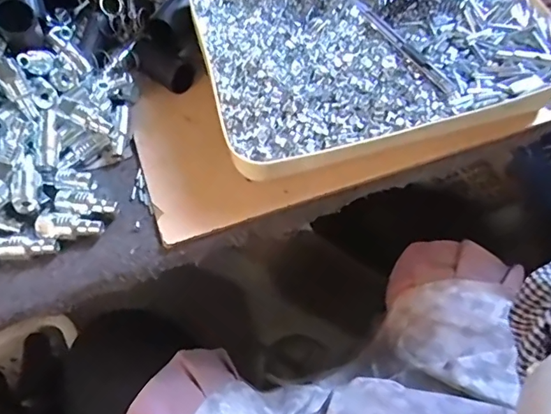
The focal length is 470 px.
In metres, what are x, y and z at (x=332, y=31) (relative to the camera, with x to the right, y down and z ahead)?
(0.053, -0.164, 0.440)

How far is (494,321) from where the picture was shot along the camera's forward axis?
50.2cm

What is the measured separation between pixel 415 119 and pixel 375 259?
1.462 ft

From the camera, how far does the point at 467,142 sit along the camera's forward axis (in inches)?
16.84

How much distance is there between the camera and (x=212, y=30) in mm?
443

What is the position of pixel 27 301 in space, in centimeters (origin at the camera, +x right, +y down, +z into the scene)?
(-19.9, 7.6, 36.7)

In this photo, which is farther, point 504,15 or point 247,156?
point 504,15

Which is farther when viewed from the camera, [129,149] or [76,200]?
[129,149]

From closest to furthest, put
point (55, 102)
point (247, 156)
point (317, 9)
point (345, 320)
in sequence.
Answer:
point (247, 156)
point (55, 102)
point (317, 9)
point (345, 320)

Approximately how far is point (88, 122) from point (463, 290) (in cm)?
44.2

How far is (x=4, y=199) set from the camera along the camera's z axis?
1.244ft

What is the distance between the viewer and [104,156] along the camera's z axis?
0.444 meters

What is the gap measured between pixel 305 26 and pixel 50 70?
251 millimetres

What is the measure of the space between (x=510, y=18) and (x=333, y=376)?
0.463 metres

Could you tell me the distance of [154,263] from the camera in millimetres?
387

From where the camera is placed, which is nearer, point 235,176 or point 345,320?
point 235,176

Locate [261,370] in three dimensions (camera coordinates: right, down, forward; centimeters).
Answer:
(-2.9, 31.6, 89.4)

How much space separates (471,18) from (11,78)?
43.0cm

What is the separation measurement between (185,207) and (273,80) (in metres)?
0.131

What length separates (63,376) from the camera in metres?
0.569

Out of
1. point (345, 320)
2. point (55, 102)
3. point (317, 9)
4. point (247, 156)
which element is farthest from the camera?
point (345, 320)

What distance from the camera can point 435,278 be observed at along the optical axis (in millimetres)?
569

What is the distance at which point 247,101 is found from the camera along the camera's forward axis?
389mm
